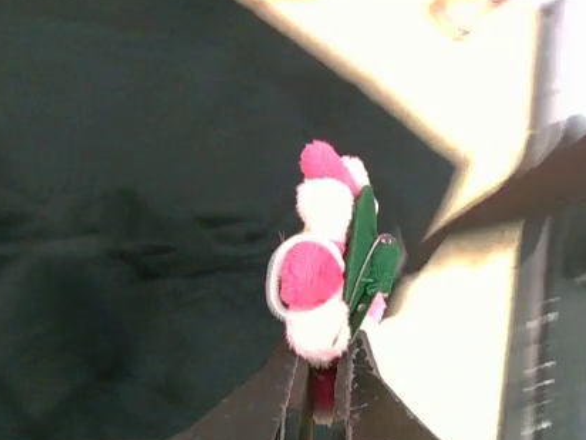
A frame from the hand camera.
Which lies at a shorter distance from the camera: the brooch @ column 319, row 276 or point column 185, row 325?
That's the brooch @ column 319, row 276.
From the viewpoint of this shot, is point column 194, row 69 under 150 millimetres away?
nope
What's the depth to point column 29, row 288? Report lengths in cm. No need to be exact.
Estimated at 25 centimetres.
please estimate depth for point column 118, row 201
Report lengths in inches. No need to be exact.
11 inches.
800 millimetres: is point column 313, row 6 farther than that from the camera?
nope
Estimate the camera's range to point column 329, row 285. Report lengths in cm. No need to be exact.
Roughly 12 centimetres.
